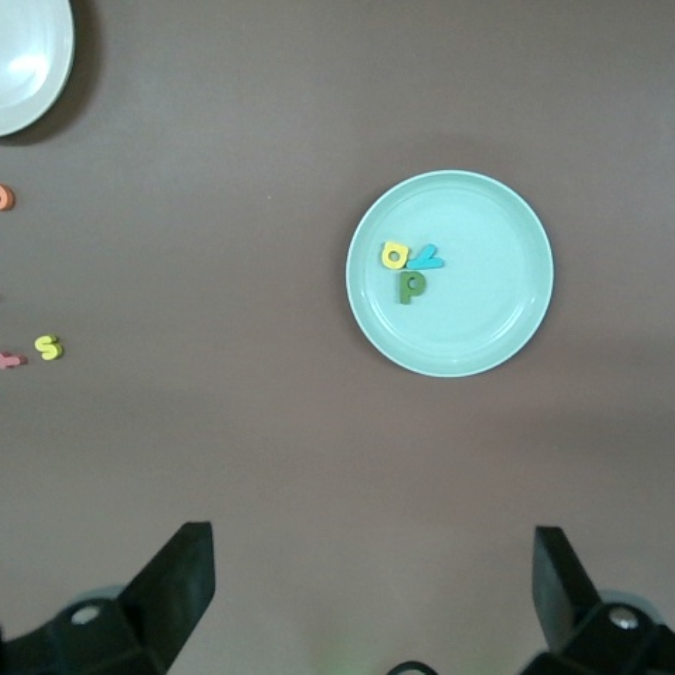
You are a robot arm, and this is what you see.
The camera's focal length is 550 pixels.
The three-part move needed to put the fingertips on the blue plate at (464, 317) is 66 millimetres to the right, 37 millimetres up and 395 millimetres forward.
